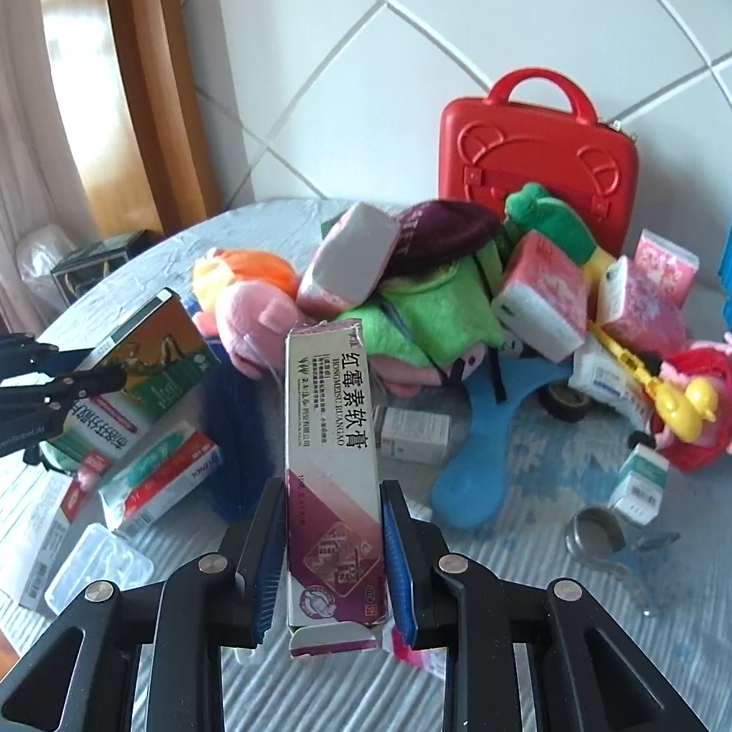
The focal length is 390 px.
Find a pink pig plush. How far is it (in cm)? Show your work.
Pixel: (252, 320)
Edges: (228, 353), (286, 294)
Span in pixels = sqrt((286 - 228)^2 + (353 - 294)^2) = 83 px
Real span: about 7.6 cm
Distance from the camera = focal length * real span / span in pixels = 390 * 7.6 / 83 = 35.7 cm
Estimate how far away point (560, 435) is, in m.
0.31
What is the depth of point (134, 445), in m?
0.30
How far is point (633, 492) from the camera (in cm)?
22.2
